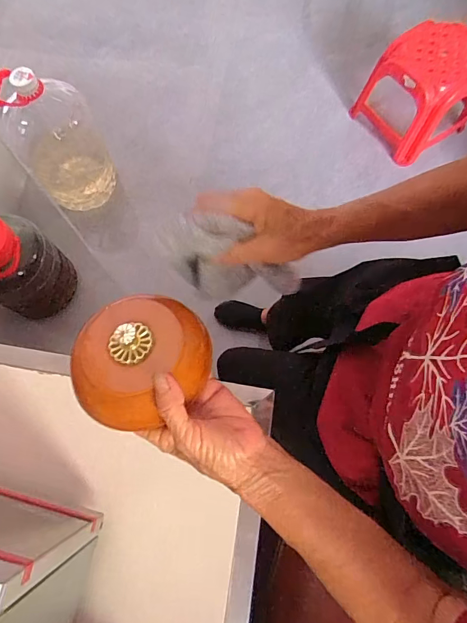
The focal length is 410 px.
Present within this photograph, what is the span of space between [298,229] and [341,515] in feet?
0.78

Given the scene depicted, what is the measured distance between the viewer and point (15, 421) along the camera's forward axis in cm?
60.4

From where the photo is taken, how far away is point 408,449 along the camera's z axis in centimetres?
32.2

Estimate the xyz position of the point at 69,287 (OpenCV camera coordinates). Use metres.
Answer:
(-0.506, -0.073, 1.227)

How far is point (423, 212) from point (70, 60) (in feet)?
5.95

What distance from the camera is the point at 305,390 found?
2.041 ft

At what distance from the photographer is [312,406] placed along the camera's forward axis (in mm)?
615

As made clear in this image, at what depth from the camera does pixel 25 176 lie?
124.9 cm

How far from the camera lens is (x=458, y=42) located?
1203 millimetres

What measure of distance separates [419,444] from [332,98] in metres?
1.47

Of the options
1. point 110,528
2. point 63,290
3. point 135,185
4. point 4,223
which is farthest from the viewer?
point 135,185

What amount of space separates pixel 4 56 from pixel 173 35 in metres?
0.77

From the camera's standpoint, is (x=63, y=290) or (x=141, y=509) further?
(x=63, y=290)

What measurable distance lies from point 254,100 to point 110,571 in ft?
4.74

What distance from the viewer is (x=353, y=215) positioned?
0.37m

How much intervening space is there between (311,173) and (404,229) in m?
1.11

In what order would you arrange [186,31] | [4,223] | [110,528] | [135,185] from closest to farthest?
[110,528] → [4,223] → [135,185] → [186,31]

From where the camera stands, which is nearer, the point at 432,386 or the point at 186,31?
the point at 432,386

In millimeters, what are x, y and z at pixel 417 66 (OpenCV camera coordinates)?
(530, -711, 1196)

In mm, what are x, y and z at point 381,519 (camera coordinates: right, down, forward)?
(166, 234, 484)

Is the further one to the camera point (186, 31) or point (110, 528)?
point (186, 31)

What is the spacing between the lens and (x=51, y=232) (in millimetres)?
1398

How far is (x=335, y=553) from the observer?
1.061ft
